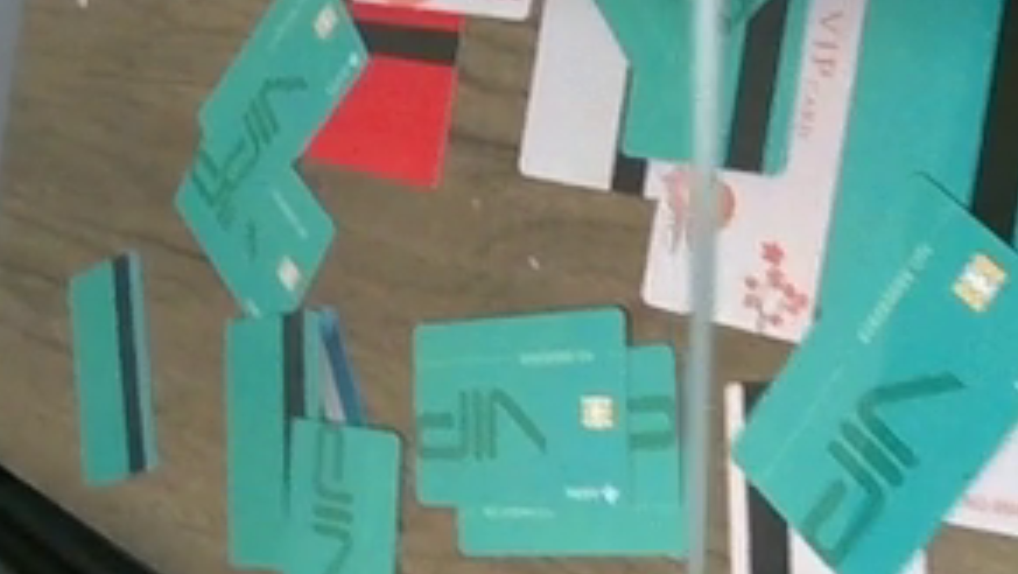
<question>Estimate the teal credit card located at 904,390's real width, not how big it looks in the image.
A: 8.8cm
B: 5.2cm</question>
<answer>B: 5.2cm</answer>
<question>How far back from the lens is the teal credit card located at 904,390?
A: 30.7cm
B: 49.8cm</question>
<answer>A: 30.7cm</answer>
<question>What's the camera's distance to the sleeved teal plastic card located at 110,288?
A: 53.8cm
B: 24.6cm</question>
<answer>A: 53.8cm</answer>
